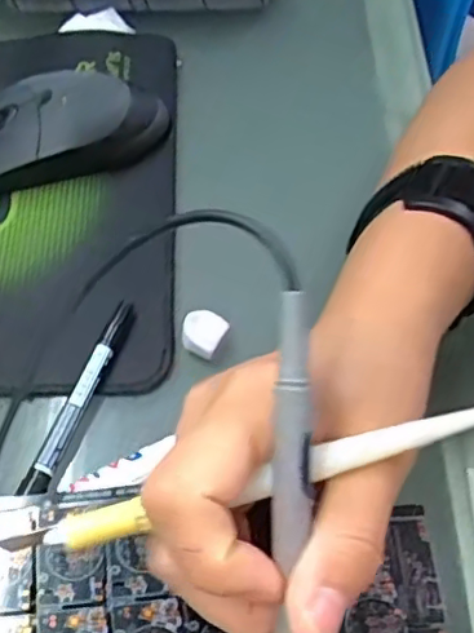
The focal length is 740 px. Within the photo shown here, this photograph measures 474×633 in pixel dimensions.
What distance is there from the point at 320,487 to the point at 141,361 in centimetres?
15.4

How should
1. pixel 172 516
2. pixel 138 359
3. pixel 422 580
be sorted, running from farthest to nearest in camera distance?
pixel 138 359, pixel 422 580, pixel 172 516

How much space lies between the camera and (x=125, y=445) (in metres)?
0.320

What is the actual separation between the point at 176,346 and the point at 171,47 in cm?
22.2

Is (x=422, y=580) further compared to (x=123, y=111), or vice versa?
(x=123, y=111)

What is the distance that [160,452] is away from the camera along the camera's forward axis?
0.292 metres

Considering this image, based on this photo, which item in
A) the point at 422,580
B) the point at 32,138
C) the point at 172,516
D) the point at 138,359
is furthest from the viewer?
the point at 32,138

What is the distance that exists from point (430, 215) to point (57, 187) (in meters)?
0.202

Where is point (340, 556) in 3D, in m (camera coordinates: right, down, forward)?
(0.027, 0.062, 0.190)

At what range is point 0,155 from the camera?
38.3 cm

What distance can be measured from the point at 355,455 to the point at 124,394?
5.84 inches

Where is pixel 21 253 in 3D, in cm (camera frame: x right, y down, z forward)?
(-11.2, -3.2, 38.3)

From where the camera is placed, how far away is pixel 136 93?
1.358ft

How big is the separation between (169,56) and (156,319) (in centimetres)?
19.5

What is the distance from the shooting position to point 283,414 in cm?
19.1

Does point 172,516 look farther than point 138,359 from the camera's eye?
No

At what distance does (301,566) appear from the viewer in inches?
7.42

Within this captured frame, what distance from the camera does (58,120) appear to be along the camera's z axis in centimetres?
38.6

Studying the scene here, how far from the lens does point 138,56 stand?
46.0 cm

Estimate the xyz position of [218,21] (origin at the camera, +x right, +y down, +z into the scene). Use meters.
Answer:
(-0.012, -0.191, 0.497)

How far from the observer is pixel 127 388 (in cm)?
33.3

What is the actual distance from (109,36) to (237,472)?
0.373 meters
